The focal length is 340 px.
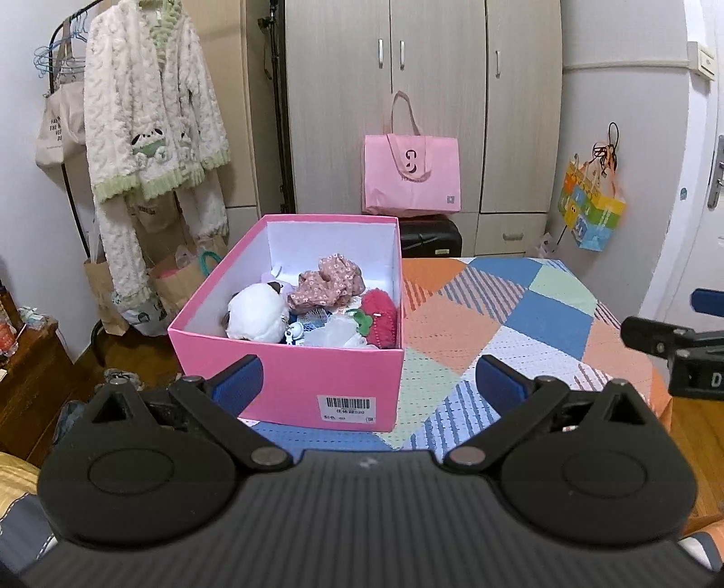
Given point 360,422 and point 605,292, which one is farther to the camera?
point 605,292

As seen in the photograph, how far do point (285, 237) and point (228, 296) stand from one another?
0.523 feet

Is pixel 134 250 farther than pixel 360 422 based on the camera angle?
Yes

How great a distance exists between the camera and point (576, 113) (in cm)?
99.1

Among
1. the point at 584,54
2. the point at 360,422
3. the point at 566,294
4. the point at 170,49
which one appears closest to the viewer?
the point at 360,422

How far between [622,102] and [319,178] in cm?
107.3

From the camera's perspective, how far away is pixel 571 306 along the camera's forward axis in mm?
463

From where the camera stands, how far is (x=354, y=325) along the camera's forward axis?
35.8 cm

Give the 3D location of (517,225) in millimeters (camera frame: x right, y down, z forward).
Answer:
(635, -228, 1296)

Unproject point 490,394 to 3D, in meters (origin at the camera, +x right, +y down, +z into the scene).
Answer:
(0.048, 0.045, 0.120)

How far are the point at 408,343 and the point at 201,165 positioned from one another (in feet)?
3.130

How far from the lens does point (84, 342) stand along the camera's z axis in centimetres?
108.7

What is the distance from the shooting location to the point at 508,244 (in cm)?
134.3

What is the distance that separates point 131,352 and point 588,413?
1642 mm

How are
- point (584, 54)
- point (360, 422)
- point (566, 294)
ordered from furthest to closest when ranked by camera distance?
point (584, 54) → point (566, 294) → point (360, 422)

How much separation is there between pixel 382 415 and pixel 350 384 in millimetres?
50

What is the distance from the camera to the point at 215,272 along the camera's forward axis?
34.1 cm

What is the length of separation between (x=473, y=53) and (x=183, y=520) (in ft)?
4.221

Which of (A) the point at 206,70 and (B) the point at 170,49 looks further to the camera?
(A) the point at 206,70

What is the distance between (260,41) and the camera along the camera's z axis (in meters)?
1.047

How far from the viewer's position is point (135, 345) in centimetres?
127.5

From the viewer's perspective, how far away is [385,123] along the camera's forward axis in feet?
3.446

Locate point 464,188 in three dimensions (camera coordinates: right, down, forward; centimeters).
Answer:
(36.7, -34.1, 119.3)
